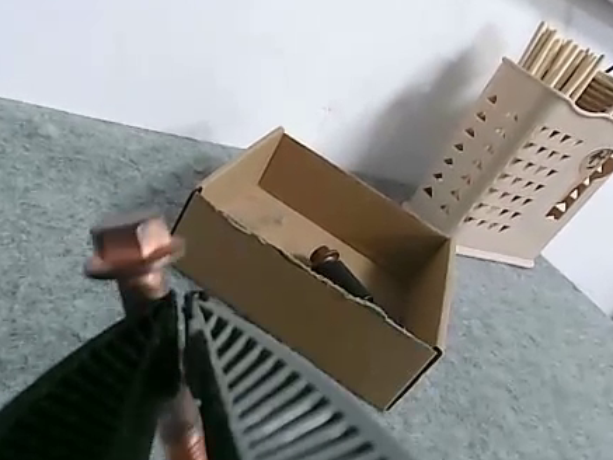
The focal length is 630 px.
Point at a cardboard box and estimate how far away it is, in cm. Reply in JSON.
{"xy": [279, 201], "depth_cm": 47.8}
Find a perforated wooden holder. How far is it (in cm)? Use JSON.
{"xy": [529, 156], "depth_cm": 50.2}
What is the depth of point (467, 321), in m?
0.465
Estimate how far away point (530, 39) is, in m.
0.526
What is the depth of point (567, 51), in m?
0.517
